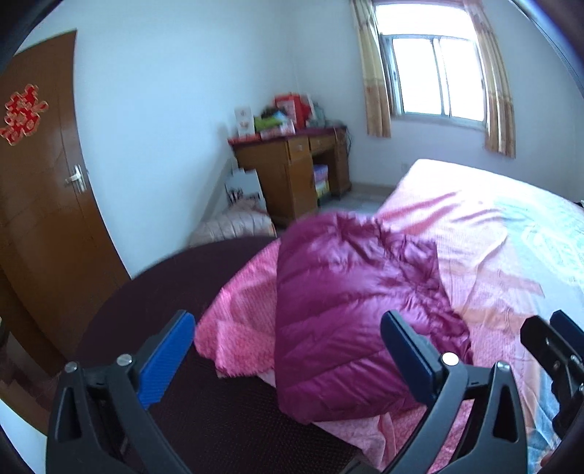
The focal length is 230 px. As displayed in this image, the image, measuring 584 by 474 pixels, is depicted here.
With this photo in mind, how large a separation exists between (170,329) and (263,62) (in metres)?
2.54

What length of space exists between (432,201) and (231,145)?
1.68 metres

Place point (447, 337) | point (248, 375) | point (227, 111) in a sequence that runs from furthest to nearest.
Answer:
point (227, 111)
point (248, 375)
point (447, 337)

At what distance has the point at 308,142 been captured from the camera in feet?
5.55

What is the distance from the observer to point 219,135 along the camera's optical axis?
1.62 meters

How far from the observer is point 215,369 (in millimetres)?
245

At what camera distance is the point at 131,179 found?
1.16 meters

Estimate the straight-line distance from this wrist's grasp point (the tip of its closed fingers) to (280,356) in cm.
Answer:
9.6

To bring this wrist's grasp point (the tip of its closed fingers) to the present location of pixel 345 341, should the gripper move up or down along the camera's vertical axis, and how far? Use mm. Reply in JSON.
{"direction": "down", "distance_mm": 44}

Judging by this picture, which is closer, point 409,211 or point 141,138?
point 409,211

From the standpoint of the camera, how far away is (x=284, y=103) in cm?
190.4

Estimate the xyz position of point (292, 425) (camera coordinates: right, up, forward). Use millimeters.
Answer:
(8, -177, 172)

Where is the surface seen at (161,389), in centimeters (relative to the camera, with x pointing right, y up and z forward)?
(-4.9, -5.5, 6.5)

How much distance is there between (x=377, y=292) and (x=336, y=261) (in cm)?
7.2

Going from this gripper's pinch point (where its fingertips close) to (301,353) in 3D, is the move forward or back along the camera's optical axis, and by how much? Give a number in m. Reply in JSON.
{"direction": "forward", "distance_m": 0.054}

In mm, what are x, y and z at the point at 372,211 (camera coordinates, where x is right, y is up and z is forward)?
(805, 349, 1935)

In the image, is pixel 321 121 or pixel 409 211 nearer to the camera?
pixel 409 211

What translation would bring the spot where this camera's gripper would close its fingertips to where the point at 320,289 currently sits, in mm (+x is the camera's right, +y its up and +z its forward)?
(38, -9, 106)

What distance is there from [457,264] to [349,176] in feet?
7.59

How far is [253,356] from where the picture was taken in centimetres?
24.1

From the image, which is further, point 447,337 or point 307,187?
point 307,187

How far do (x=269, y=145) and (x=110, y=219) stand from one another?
1.26 m

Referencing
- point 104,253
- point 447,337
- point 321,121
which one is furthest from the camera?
point 321,121

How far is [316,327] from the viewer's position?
19.9 cm

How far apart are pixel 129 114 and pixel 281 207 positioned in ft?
4.55

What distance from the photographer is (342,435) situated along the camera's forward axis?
14.9 centimetres

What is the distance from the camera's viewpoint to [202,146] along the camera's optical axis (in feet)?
5.03
